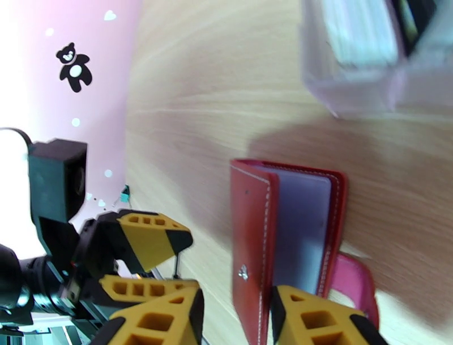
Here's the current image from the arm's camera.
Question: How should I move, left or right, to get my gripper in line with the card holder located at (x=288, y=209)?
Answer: It's right for the card holder located at (x=288, y=209).

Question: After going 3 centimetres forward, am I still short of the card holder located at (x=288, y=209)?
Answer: yep

